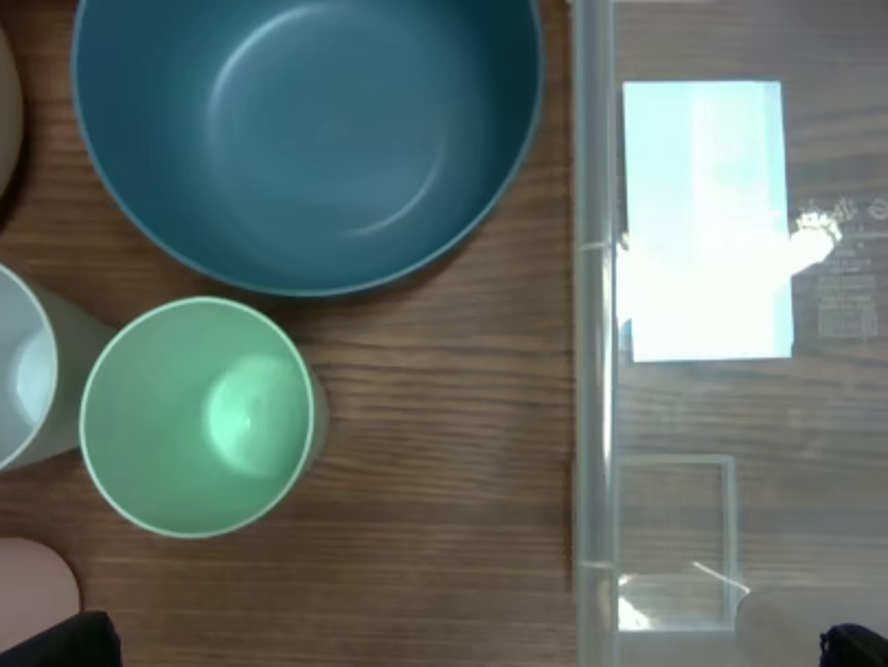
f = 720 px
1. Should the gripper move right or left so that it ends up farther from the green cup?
Right.
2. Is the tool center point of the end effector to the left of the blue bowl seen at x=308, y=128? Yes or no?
No.
